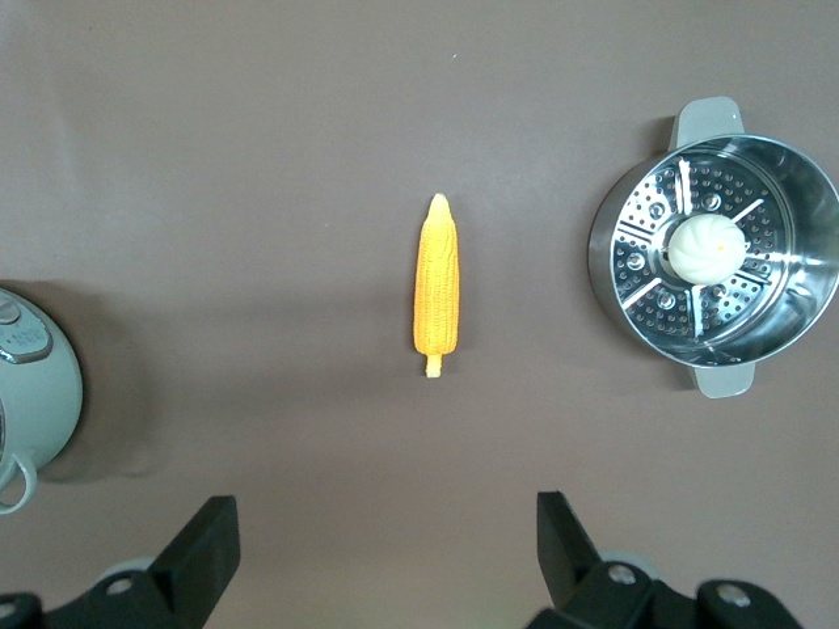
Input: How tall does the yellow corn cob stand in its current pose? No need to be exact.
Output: roughly 4 centimetres
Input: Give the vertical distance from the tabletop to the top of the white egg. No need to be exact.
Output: roughly 5 centimetres
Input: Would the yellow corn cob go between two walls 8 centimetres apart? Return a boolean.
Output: true
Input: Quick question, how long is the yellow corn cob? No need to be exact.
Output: roughly 21 centimetres
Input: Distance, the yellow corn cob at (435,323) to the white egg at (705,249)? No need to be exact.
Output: roughly 30 centimetres
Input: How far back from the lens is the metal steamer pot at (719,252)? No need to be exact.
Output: roughly 54 centimetres
